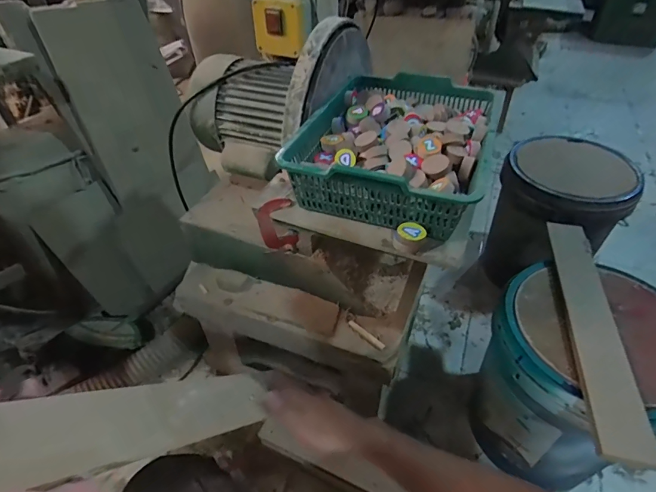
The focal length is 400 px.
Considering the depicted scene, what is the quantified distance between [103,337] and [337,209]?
0.802 meters

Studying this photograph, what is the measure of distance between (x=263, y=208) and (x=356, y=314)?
302 millimetres

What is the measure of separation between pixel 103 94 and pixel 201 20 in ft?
3.410

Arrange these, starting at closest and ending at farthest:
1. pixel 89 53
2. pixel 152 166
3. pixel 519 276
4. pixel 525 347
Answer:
pixel 525 347, pixel 519 276, pixel 89 53, pixel 152 166

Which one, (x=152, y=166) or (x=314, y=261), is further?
(x=152, y=166)

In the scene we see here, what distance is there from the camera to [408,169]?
45.1 cm

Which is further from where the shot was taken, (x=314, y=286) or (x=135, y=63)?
(x=135, y=63)

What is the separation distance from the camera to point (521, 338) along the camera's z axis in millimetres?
628

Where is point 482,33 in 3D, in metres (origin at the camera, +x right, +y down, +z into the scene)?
(0.481, -0.663, 1.233)

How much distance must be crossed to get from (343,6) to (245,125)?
84.5 centimetres

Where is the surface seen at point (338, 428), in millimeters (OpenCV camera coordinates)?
(12, 215, 465)

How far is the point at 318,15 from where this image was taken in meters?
0.653

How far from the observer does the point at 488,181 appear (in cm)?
162.9

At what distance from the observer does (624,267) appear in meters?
1.338

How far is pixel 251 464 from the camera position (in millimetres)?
854

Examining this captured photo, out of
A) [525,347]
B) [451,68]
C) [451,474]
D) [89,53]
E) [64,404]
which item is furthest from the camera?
[451,68]

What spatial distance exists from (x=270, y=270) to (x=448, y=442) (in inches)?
21.39

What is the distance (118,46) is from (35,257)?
0.568 metres

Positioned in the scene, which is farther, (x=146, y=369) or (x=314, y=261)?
(x=146, y=369)

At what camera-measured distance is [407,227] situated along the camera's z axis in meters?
0.440

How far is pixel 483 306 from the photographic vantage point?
1133 millimetres

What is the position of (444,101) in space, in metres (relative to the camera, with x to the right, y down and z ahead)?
(0.178, -0.221, 0.606)

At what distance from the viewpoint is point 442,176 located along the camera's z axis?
456mm
